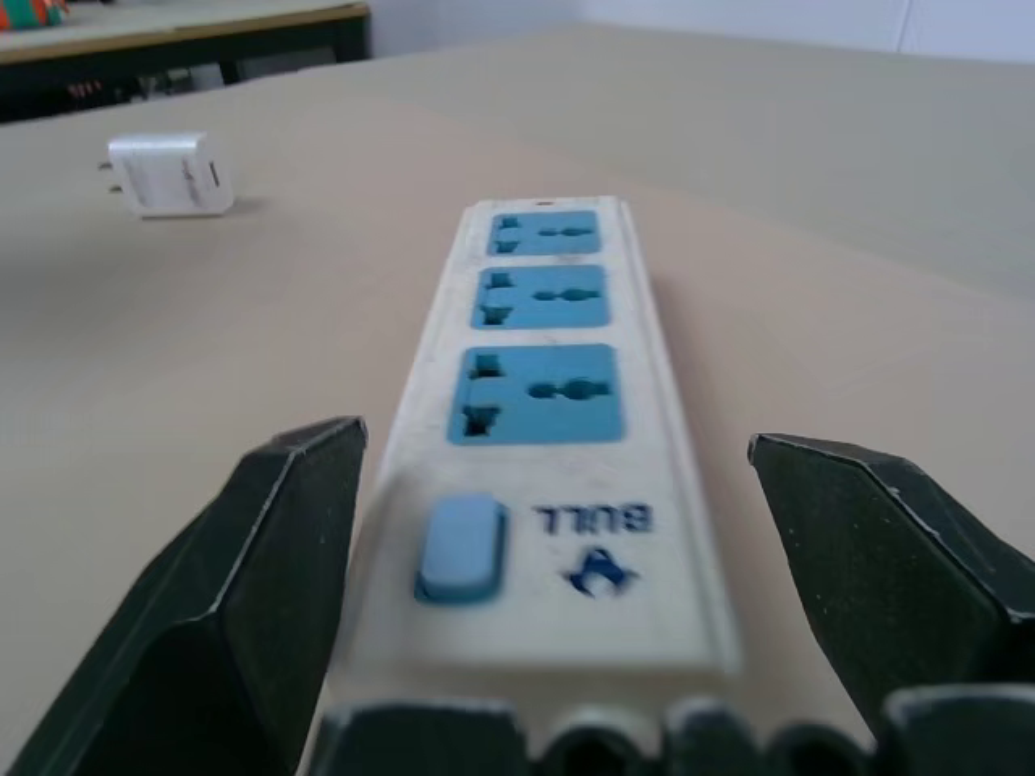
The blue switch at [461, 561] has a width of 1.2 cm.
Out of the white charger at [170, 177] and the blue switch at [461, 561], the one further from the camera is the white charger.
Judging by eye, the power strip is 9.5 cm from the camera.
